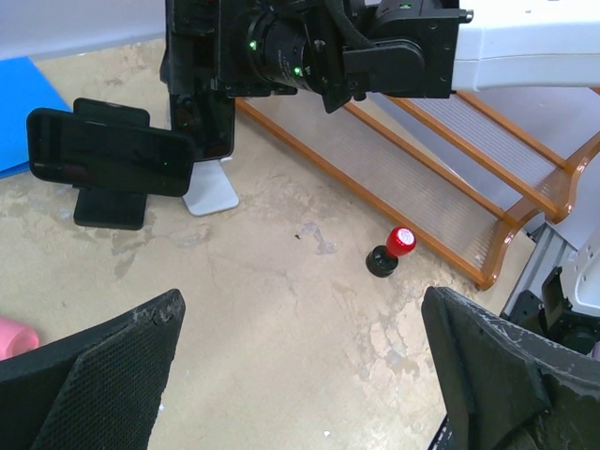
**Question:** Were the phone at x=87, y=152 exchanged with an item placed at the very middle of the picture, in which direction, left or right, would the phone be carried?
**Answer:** right

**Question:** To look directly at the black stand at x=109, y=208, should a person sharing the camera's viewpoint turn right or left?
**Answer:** left

